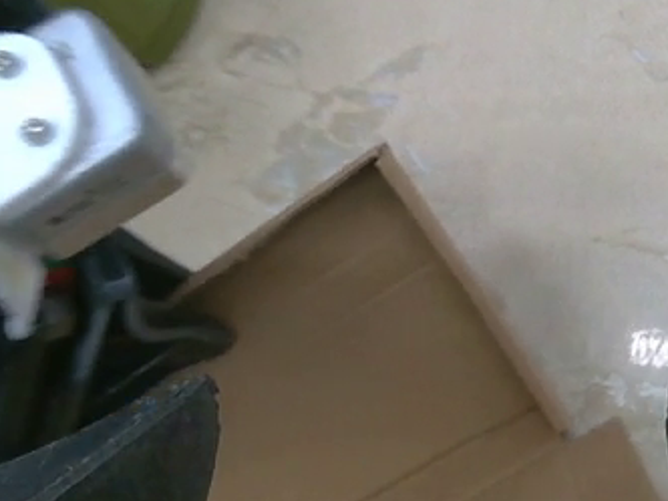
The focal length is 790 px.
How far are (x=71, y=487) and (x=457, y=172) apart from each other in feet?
0.99

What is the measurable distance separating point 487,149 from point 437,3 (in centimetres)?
8.8

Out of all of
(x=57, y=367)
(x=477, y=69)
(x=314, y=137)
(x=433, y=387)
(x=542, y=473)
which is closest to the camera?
(x=57, y=367)

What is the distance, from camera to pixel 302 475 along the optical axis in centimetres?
35.6

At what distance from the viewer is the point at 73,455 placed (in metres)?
0.10

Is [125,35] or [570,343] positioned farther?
[125,35]

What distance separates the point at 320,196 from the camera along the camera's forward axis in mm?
298

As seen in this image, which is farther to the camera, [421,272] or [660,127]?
[660,127]

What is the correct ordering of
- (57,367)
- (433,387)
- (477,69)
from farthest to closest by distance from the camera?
(477,69) > (433,387) > (57,367)

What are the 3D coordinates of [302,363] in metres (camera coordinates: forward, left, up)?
(0.336, 0.013, -0.047)

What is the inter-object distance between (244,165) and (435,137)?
107 millimetres

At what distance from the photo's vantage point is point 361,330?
0.33m

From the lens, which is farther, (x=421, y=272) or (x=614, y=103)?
(x=614, y=103)

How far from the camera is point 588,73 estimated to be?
0.36 metres

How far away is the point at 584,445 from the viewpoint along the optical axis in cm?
31.0

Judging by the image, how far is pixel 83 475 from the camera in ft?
0.33

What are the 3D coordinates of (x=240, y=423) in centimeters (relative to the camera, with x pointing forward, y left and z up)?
(34.9, 4.0, -7.5)

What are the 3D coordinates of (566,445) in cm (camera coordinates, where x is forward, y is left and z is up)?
(31.6, -9.6, -8.1)

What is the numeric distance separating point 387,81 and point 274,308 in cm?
14.5

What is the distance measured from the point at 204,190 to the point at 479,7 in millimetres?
173

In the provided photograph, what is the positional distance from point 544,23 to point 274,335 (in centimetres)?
19.6

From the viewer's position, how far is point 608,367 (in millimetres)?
320

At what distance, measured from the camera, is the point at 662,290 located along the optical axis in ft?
1.04
